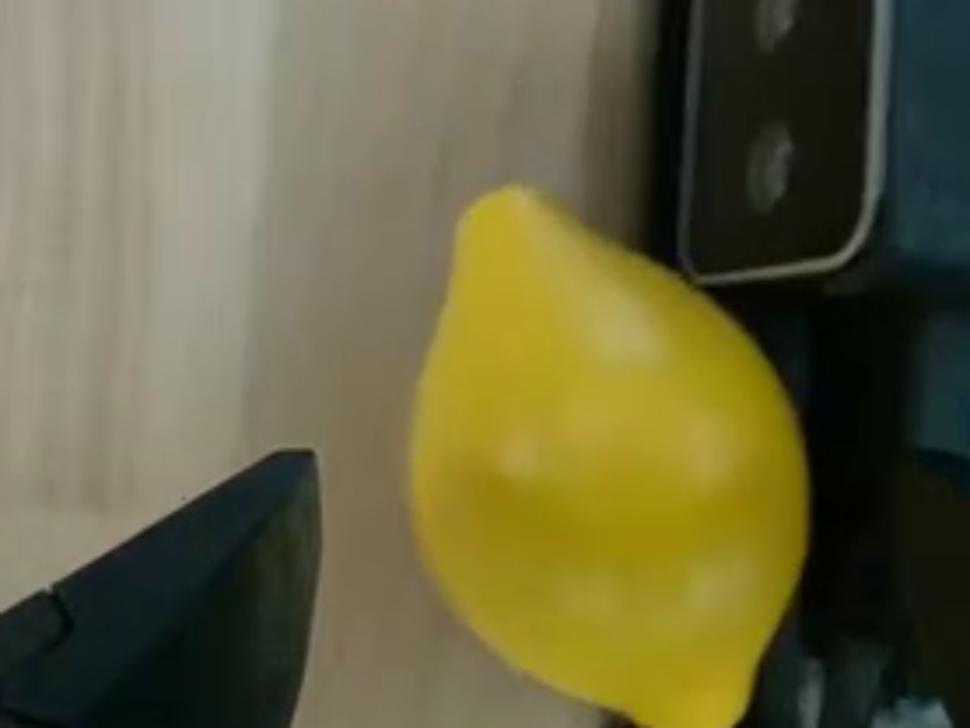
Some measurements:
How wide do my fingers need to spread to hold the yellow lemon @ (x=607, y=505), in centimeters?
4.6

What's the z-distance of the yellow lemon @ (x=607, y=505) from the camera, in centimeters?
11.3

